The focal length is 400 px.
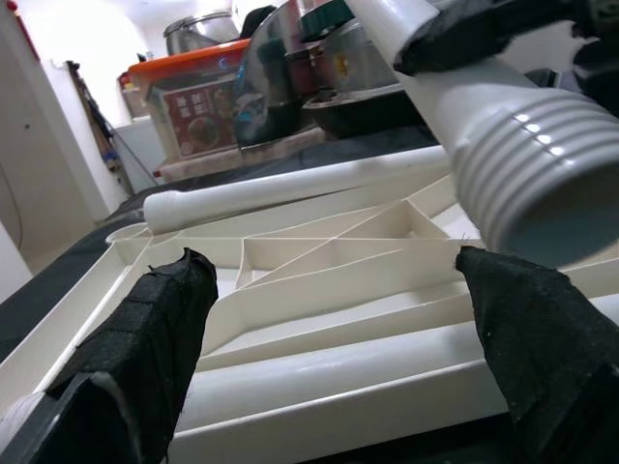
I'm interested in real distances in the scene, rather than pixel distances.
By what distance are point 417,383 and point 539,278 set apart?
0.334 ft

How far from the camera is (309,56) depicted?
1.116 meters

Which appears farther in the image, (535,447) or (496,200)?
(496,200)

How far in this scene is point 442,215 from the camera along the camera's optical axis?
38.1 centimetres

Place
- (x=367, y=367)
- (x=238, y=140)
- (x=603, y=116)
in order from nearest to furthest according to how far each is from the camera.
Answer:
(x=603, y=116) → (x=367, y=367) → (x=238, y=140)

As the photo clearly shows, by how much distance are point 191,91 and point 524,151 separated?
1038 millimetres

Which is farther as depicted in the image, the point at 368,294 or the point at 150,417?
the point at 368,294

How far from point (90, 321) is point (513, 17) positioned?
347mm

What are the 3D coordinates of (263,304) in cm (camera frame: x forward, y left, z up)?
(27.2, 3.5, -5.1)

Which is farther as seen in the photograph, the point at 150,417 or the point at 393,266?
the point at 393,266

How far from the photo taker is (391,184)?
0.421m

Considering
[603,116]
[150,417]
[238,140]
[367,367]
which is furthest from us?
[238,140]

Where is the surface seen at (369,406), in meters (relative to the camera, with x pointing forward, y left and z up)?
(0.160, -0.023, -0.072)

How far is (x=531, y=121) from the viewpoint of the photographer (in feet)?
0.387

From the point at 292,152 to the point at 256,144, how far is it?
0.101 m

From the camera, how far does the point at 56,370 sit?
26.9cm

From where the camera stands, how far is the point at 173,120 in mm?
1032

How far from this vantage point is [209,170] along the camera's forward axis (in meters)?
1.067

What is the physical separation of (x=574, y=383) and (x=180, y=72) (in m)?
1.111

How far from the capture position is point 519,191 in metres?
0.113

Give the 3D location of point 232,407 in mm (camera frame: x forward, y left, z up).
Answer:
(166, 35, -75)

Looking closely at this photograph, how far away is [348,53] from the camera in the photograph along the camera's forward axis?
2.613 feet

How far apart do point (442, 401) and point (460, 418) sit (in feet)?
0.041
